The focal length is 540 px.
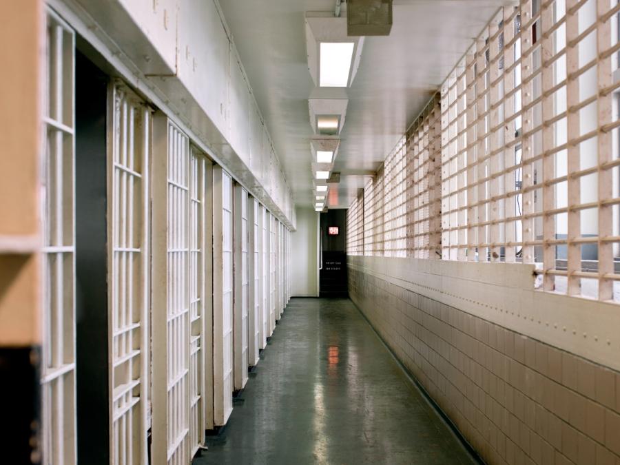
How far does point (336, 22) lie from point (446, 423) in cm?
375

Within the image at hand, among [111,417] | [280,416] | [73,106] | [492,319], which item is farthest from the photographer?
[280,416]

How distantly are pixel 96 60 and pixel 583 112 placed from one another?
7396mm

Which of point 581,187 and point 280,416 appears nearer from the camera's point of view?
point 280,416

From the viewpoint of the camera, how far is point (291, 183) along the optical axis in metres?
13.6

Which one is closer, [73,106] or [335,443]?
[73,106]

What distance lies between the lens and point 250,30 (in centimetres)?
430

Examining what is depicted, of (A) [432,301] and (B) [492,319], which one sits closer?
(B) [492,319]

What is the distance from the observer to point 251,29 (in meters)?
4.29

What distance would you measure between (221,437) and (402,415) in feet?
6.00

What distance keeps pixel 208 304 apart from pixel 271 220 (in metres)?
6.74

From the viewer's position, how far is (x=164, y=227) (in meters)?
3.29

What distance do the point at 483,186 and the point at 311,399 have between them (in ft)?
10.7

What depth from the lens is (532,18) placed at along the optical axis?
3218 millimetres

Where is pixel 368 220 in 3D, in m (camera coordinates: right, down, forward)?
(1.47, -0.31, 13.56)

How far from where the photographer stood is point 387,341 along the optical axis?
9367 mm

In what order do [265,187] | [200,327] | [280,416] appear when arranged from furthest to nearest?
1. [265,187]
2. [280,416]
3. [200,327]

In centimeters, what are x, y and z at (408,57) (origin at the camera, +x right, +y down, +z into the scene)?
(90, -159, 485)

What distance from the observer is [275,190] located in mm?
9319

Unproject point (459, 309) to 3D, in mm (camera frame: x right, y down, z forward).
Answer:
(1348, 697, 4806)

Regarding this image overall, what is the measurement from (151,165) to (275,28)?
5.52 ft

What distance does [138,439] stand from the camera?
295 centimetres

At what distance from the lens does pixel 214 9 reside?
3712 mm
